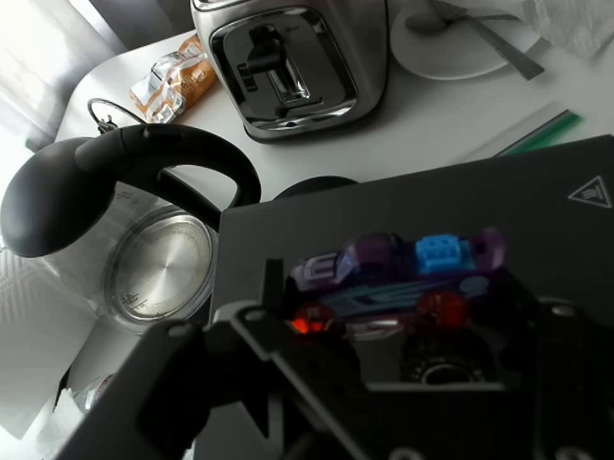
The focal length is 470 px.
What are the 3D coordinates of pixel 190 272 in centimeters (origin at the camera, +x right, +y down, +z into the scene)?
(-12.0, 4.4, 47.7)

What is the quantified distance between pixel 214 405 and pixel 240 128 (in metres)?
0.51

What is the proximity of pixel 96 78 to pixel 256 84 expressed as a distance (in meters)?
0.44

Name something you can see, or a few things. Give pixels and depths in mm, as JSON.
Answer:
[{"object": "kettle", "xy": [162, 256], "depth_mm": 504}, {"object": "spoon", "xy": [426, 23], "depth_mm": 554}, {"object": "plate", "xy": [439, 63], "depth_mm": 522}]

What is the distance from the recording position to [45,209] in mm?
349

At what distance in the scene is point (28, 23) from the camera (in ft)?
2.41

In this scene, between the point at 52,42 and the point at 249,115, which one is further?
the point at 52,42

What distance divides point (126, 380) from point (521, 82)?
0.49m

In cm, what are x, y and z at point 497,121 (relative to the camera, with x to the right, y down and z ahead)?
(18.6, -10.6, 46.9)

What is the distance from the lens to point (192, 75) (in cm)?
63.9

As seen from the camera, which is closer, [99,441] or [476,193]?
[99,441]

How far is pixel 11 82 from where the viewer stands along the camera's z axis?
0.70 m

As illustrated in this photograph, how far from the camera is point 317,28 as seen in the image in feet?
1.40

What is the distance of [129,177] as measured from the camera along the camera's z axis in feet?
1.21

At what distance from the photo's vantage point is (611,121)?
0.43 m

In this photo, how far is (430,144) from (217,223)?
9.05 inches

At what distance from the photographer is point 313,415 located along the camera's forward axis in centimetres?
8.4
